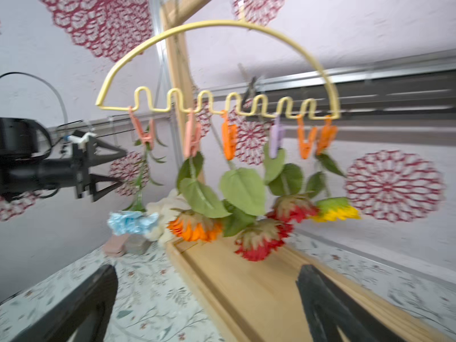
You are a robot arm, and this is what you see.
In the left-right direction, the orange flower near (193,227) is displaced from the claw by 0.026 metres left.
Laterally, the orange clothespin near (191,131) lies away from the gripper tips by 0.032 metres left.
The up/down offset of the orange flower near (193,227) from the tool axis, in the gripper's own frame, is 0.146 metres down.
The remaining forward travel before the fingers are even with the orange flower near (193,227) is 0.190 metres.
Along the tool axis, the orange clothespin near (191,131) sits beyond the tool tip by 0.273 metres.
